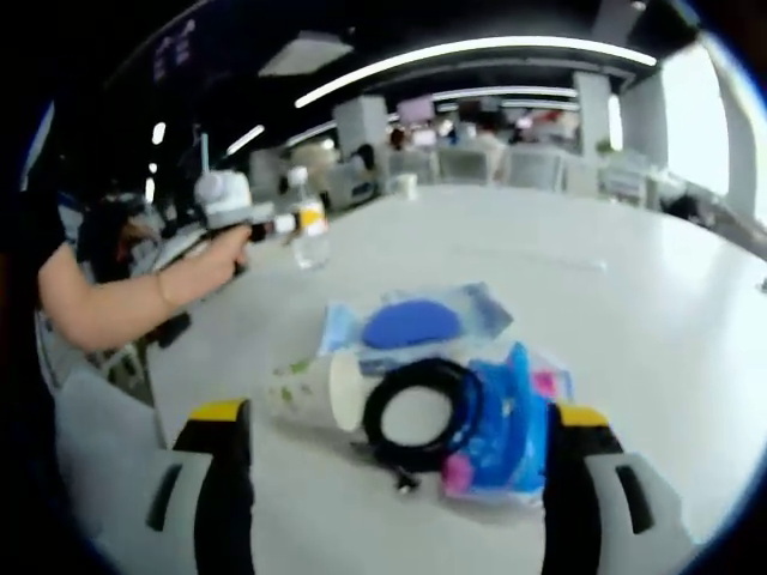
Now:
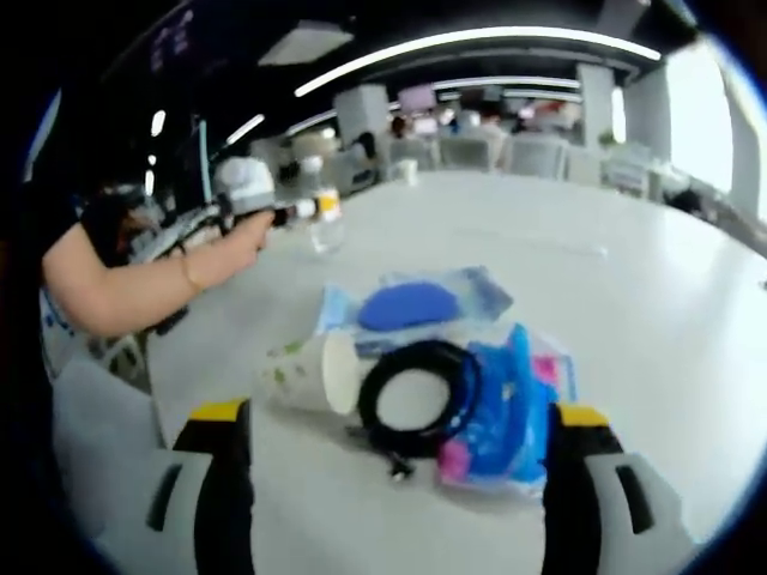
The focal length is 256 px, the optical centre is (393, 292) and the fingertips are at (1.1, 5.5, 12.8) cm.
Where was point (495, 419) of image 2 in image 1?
[496, 434]
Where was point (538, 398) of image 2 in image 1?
[537, 412]
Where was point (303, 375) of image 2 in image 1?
[309, 393]
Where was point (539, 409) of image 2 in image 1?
[539, 422]
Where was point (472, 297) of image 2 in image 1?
[473, 315]
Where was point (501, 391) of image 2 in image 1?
[501, 406]
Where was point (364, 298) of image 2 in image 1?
[368, 316]
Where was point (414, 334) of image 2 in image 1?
[417, 352]
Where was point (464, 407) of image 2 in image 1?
[466, 423]
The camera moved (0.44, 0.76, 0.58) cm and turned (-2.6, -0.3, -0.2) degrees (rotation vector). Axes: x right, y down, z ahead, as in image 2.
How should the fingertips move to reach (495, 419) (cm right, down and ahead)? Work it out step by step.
In image 1: (496, 434)
Lens distortion: too large to triangulate
Estimated depth ~ 15.9 cm
Right of the camera ~ 7.4 cm
Down from the camera ~ 9.3 cm
Offset = (right, down, depth) - fingertips = (7.4, 9.3, 15.9) - (1.1, 5.5, 12.8) = (6.3, 3.8, 3.1) cm
Would the fingertips close on that exact spot? no
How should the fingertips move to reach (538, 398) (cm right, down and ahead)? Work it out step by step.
In image 1: (537, 412)
Lens distortion: too large to triangulate
Estimated depth ~ 15.0 cm
Right of the camera ~ 10.3 cm
Down from the camera ~ 7.6 cm
Offset = (right, down, depth) - fingertips = (10.3, 7.6, 15.0) - (1.1, 5.5, 12.8) = (9.2, 2.1, 2.2) cm
Would the fingertips close on that exact spot? no
